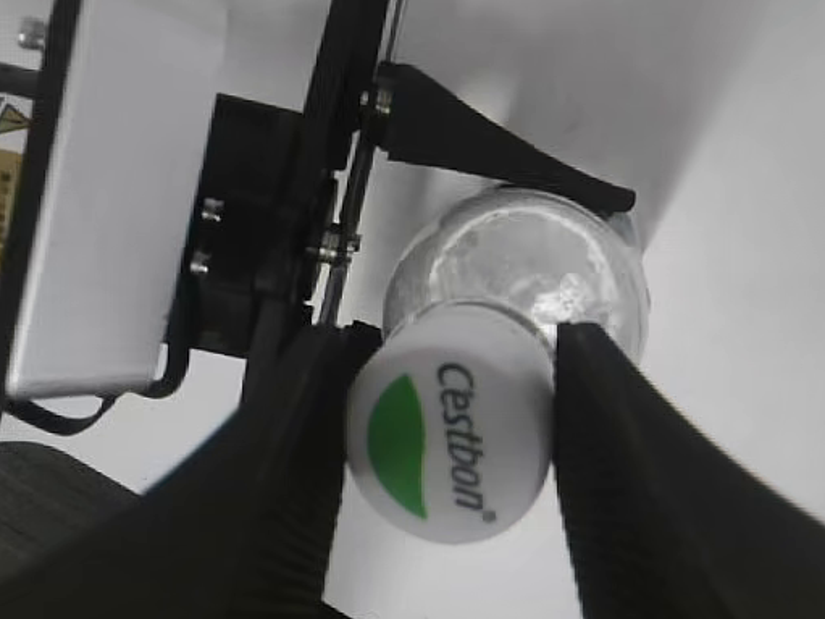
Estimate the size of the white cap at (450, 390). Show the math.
True span ≈ 3.4 cm
Opposite edges: (446, 542), (453, 304)
Span in the image = √((453 - 446)² + (542 - 304)²) = 238 px
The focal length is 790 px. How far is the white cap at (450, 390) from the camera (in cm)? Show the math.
Depth = focal length · true span / span in the image = 790 · 3.4 / 238 = 11.3 cm
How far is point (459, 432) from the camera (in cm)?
11.2
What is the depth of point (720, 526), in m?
0.070
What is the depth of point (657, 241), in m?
0.277
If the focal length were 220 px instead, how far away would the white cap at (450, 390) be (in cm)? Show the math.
Depth = focal length · true span / span in the image = 220 · 3.4 / 238 = 3.1 cm
